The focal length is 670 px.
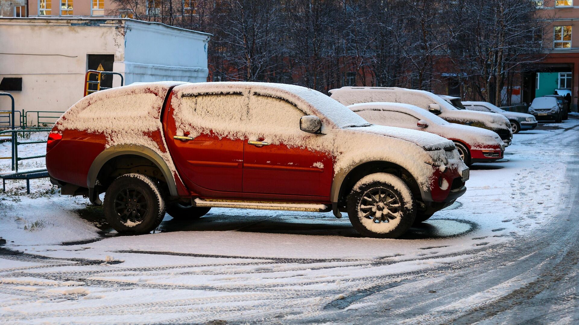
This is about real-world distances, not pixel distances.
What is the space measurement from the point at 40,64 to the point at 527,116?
69.9ft

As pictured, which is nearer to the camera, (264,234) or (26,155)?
(264,234)

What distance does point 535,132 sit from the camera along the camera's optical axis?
101 feet

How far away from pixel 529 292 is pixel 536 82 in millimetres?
63390

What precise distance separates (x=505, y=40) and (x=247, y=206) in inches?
1414

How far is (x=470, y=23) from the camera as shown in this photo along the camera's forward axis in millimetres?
39219

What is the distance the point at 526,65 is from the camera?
49.9 meters

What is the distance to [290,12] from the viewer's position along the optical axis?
147ft

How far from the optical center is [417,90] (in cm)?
1731

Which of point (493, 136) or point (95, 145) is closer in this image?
point (95, 145)

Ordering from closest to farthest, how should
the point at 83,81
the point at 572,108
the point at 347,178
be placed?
the point at 347,178
the point at 83,81
the point at 572,108

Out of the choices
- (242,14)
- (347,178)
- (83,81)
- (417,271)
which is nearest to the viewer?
(417,271)

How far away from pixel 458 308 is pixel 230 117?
374 cm

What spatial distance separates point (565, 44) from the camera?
59375 millimetres

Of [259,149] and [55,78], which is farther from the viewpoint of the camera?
[55,78]

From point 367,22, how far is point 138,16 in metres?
18.0

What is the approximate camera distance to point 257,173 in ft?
24.5

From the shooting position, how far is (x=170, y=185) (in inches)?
303

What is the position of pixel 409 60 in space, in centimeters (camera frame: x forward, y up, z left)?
(4359, 659, -773)

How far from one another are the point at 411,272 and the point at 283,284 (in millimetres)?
1161

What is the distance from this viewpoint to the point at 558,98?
42.9 metres

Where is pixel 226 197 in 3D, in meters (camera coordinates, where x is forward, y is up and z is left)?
(7.64, -0.40, 0.71)

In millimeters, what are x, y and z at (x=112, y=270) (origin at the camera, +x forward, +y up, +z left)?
(5934, -953, 1554)
